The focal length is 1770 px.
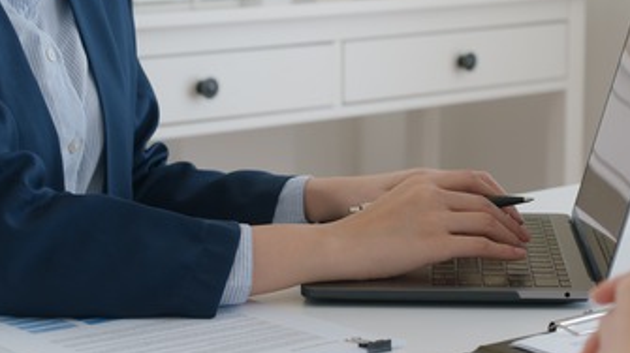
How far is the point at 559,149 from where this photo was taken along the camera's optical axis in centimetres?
324

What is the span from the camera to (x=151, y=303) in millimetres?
1330

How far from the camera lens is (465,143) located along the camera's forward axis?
3.71 metres

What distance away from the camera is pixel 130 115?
1.70 metres

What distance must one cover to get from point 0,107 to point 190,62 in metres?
1.33

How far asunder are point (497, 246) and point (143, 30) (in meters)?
1.31

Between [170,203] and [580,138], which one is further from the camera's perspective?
[580,138]

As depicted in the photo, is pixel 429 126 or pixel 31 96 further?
pixel 429 126

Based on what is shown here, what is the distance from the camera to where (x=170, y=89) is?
269cm

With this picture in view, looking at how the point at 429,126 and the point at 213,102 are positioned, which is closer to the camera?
the point at 213,102

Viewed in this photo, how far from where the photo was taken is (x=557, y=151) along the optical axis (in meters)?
3.25

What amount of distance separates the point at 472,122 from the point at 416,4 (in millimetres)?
772

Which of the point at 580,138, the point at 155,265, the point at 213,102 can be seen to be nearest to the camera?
the point at 155,265

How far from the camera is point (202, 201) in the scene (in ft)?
5.62

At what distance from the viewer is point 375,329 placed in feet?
4.29

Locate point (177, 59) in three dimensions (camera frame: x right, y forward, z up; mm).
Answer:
(-210, 2698, 179)

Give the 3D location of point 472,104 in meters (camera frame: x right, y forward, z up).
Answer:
(0.33, 3.68, 0.15)

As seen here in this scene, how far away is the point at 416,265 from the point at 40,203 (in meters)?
0.30

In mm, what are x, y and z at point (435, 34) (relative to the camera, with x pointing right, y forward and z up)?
(206, 3028, 244)

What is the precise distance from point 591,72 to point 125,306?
2251 millimetres

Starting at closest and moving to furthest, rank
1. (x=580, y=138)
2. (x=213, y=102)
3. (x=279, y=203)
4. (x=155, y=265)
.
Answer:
(x=155, y=265), (x=279, y=203), (x=213, y=102), (x=580, y=138)

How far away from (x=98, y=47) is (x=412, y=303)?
444mm

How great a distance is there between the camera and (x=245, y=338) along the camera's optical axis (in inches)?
50.1
